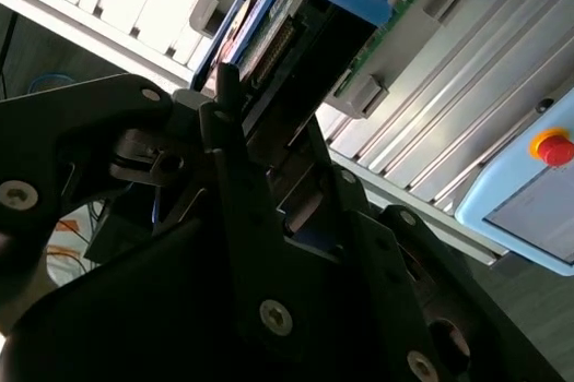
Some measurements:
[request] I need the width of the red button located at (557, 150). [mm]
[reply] 29 mm.
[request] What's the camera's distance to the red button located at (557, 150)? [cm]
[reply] 40.6 cm.
